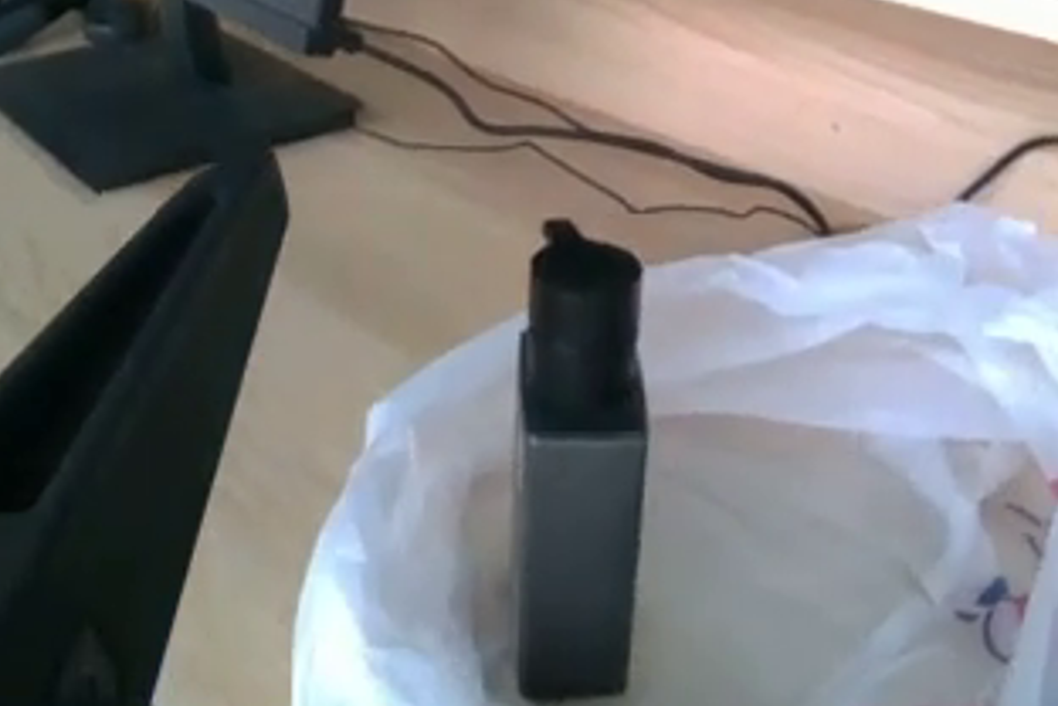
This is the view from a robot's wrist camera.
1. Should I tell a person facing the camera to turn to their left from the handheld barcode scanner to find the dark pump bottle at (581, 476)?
yes
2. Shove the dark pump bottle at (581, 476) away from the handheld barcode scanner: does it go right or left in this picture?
right
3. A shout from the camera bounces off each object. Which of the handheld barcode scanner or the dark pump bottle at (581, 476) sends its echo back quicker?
the dark pump bottle
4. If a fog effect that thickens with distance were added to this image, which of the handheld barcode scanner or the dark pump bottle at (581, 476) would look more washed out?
the handheld barcode scanner
